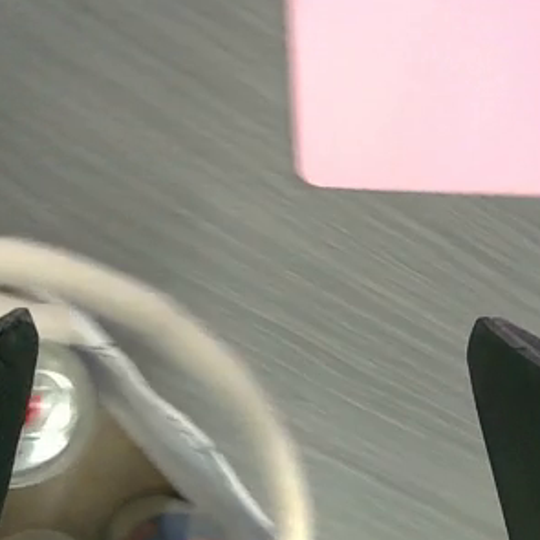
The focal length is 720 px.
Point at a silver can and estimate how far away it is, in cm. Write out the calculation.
Location: (61, 407)
Opposite edges: (46, 478), (74, 353)
Span in the image = sqrt((74 - 46)^2 + (478 - 353)^2) = 128 px
Actual span ≈ 4.5 cm
Distance from the camera = focal length * actual span / span in the image = 720 * 4.5 / 128 = 25.3 cm
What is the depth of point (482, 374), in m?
0.141
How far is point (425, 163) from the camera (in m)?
0.468
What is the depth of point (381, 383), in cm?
43.0
